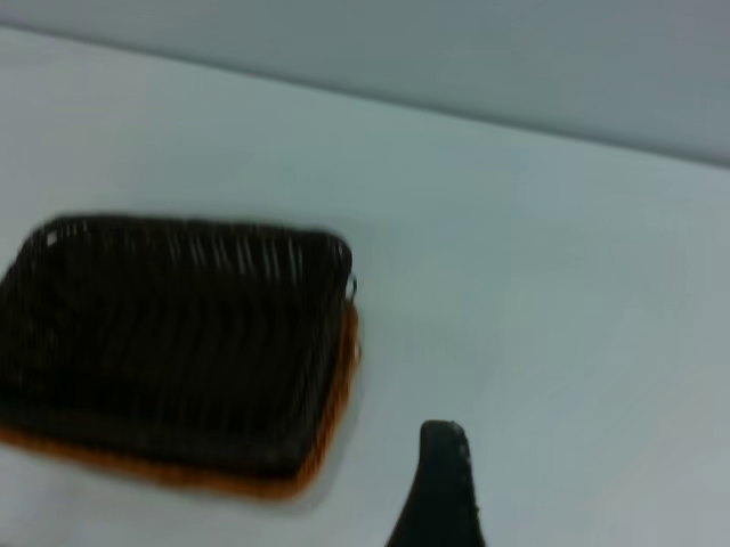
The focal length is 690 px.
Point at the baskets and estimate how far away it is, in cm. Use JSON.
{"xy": [170, 343], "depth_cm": 67.0}
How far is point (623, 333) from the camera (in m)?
0.67
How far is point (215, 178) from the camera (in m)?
0.76
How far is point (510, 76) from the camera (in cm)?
73.7
